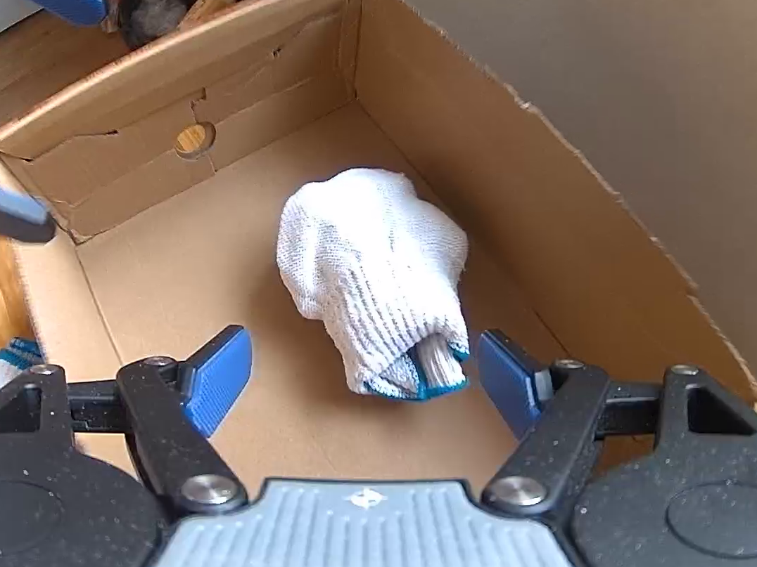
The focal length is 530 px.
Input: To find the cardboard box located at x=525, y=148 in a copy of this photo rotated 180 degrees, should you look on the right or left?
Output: Left
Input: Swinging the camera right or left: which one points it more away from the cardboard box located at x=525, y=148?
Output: Left
